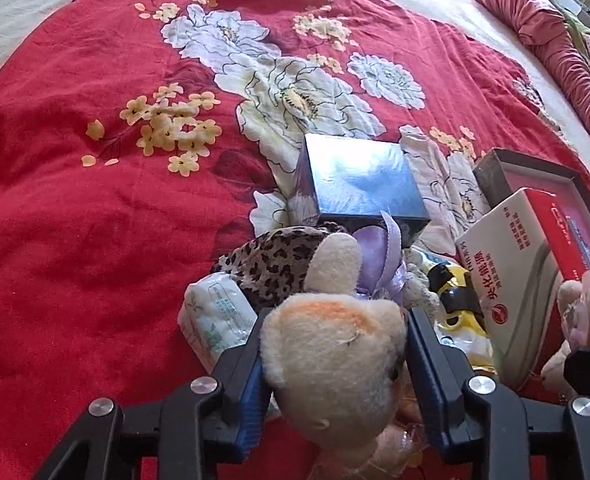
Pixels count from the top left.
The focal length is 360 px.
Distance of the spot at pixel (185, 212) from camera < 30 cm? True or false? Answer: true
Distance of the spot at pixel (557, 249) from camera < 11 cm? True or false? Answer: false
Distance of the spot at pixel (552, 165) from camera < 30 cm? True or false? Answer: false
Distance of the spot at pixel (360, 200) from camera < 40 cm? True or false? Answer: true
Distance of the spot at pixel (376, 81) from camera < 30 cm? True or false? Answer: false
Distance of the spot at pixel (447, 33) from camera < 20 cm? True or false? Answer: false
